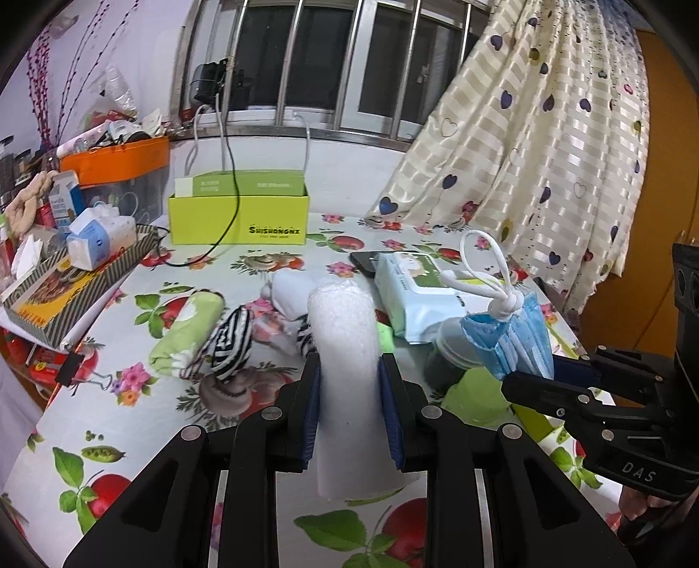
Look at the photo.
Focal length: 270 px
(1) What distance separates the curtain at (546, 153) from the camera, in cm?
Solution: Approximately 49.8 cm
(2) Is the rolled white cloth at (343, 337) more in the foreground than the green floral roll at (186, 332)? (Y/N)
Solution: Y
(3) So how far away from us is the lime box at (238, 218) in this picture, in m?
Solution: Approximately 0.446 m
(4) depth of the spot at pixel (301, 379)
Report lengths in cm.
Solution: Approximately 9.7 cm
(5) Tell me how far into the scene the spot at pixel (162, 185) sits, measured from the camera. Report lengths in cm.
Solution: Approximately 53.5 cm
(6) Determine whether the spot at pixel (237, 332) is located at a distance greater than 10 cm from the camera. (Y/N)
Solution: Y
